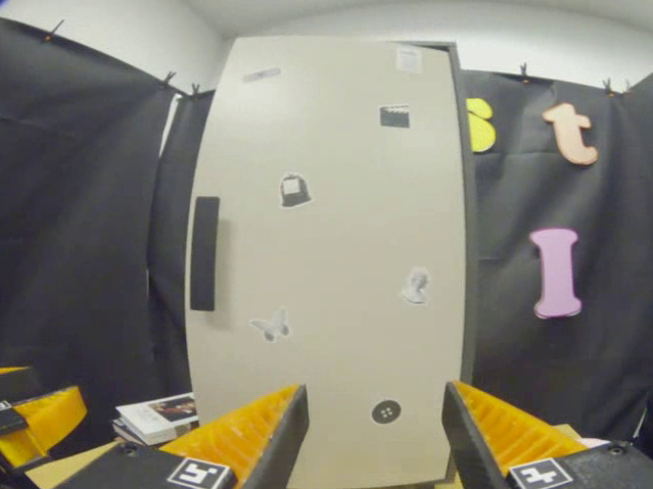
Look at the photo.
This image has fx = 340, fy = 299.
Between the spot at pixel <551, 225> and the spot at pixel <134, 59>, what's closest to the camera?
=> the spot at pixel <551, 225>
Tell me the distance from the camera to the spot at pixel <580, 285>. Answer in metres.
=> around 0.695 metres
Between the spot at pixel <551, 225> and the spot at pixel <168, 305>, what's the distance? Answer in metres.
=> around 1.130 metres
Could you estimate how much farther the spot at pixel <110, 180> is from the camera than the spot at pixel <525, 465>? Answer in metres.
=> around 0.684 metres
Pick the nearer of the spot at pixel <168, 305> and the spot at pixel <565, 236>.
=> the spot at pixel <565, 236>
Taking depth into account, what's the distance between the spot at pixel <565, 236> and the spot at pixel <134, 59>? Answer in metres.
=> around 1.633 metres
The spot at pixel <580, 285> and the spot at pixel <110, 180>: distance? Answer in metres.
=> around 1.324 metres
